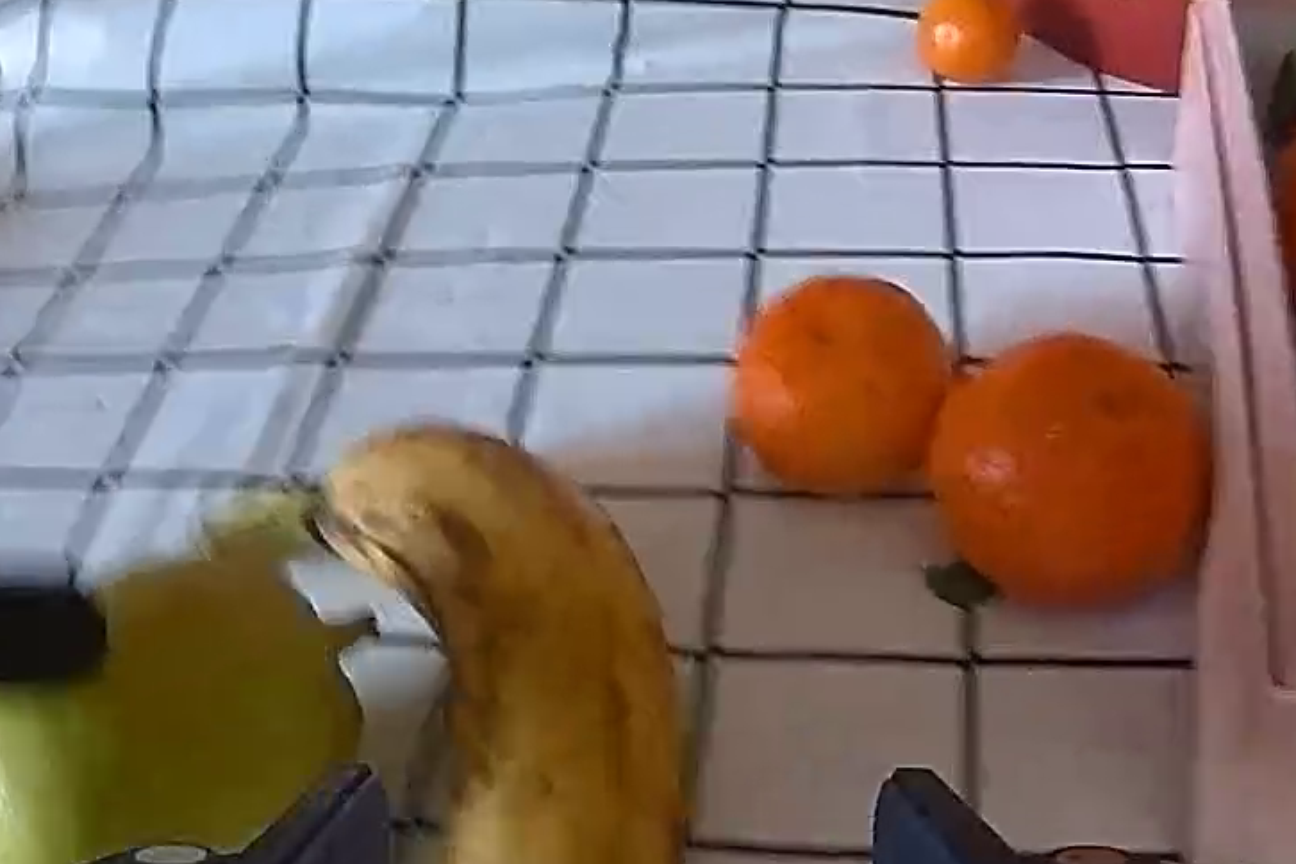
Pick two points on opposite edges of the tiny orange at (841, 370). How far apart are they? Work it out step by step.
Actual span: about 4.2 cm
Edges: (802, 490), (873, 278)
Span in the image = sqrt((873 - 802)^2 + (490 - 278)^2) = 224 px
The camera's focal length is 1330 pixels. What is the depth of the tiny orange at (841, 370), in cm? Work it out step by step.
Distance from the camera = focal length * actual span / span in the image = 1330 * 4.2 / 224 = 24.9 cm
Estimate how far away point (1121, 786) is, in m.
0.209
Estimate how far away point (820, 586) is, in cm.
24.6
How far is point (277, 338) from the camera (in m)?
0.316
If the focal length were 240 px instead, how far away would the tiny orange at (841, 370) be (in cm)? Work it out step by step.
Distance from the camera = focal length * actual span / span in the image = 240 * 4.2 / 224 = 4.5 cm
